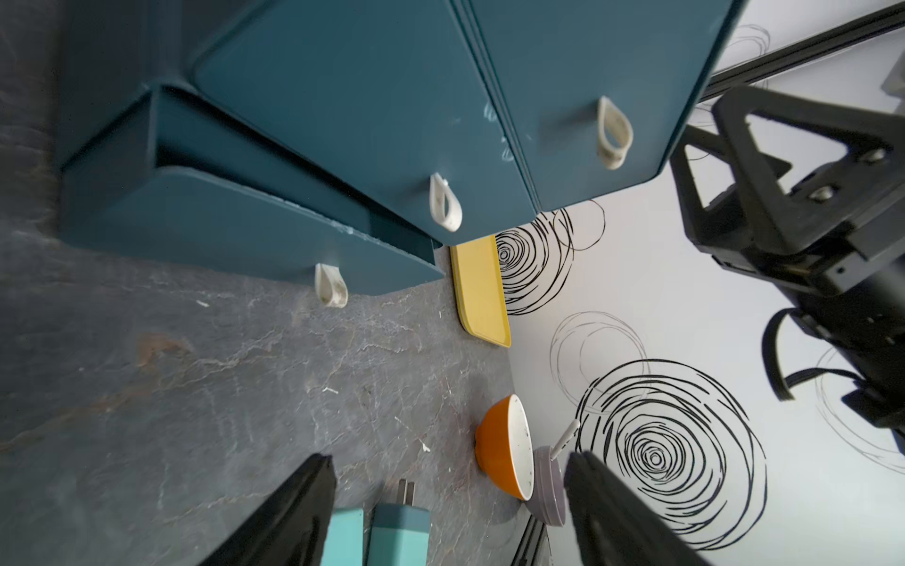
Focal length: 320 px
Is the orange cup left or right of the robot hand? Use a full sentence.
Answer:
In the photo, the orange cup is found to the right of the gripper.
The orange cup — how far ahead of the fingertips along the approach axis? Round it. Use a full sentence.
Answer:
Ignoring sideways offset, the orange cup is ahead of the fingertips along the tool axis by 18 centimetres.
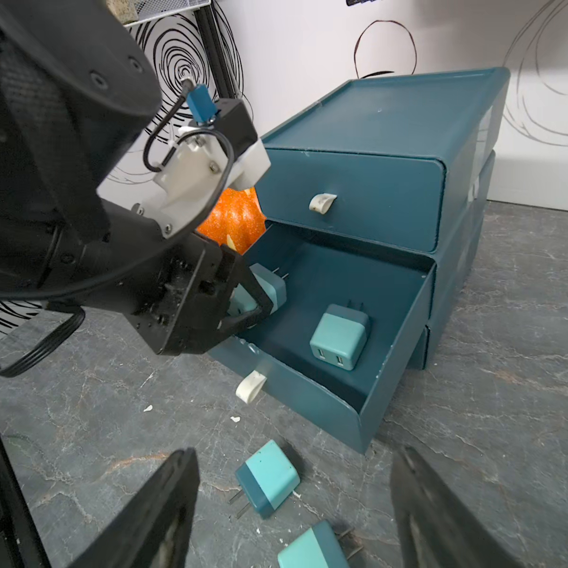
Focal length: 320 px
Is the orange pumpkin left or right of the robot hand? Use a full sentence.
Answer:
In the photo, the orange pumpkin is found to the left of the gripper.
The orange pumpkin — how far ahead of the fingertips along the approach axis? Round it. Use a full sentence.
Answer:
Ignoring sideways offset, the orange pumpkin is ahead of the fingertips along the tool axis by 40 centimetres.
